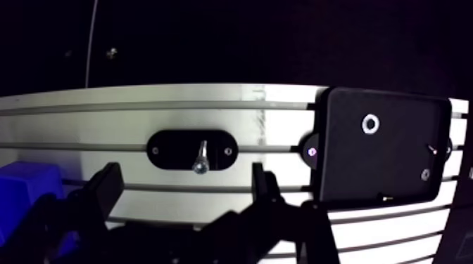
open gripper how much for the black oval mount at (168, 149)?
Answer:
44 mm
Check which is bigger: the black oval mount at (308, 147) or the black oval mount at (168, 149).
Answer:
the black oval mount at (168, 149)
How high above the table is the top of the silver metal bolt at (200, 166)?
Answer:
55 mm
